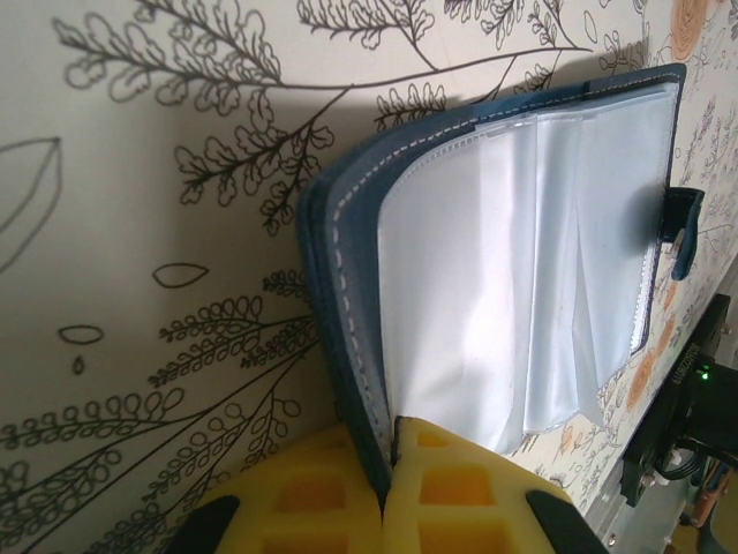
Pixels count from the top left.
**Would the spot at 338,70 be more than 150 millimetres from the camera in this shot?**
no

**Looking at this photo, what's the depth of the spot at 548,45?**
It's about 104 millimetres away.

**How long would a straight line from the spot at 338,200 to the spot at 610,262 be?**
Close to 112 millimetres.

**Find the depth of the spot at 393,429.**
Roughly 85 millimetres from the viewpoint.

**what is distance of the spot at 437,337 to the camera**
The spot at 437,337 sits about 96 millimetres away.

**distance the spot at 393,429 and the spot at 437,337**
It comes to 22 millimetres.

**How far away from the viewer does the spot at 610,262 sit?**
Around 143 millimetres.

